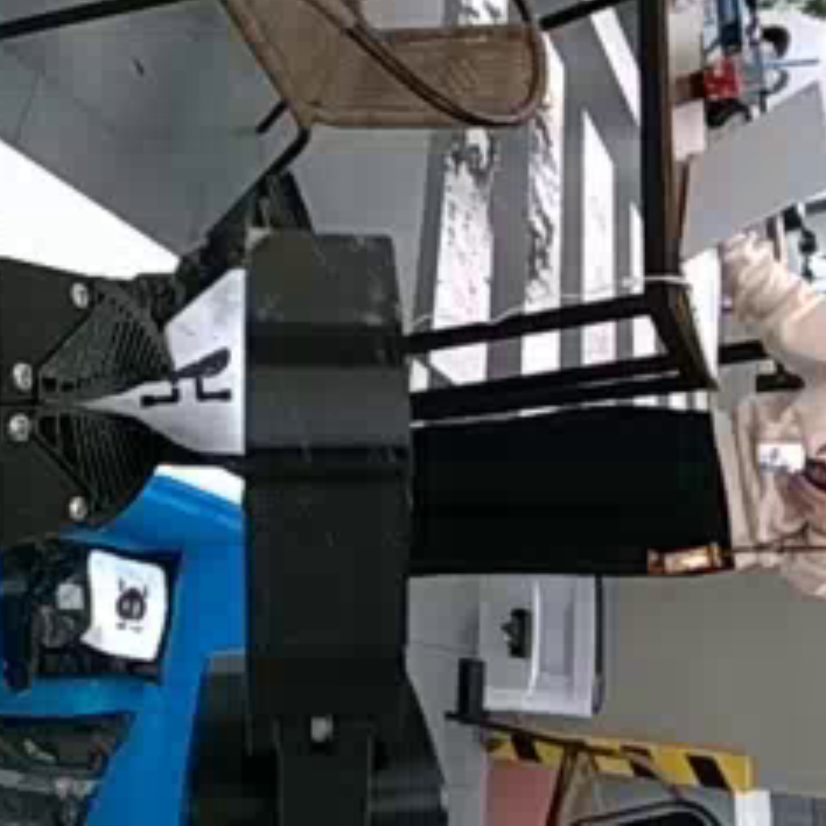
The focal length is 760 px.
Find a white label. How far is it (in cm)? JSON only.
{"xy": [127, 586], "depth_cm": 44.2}
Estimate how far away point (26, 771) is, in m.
0.37
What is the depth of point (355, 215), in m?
2.19
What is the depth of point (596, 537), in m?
1.61
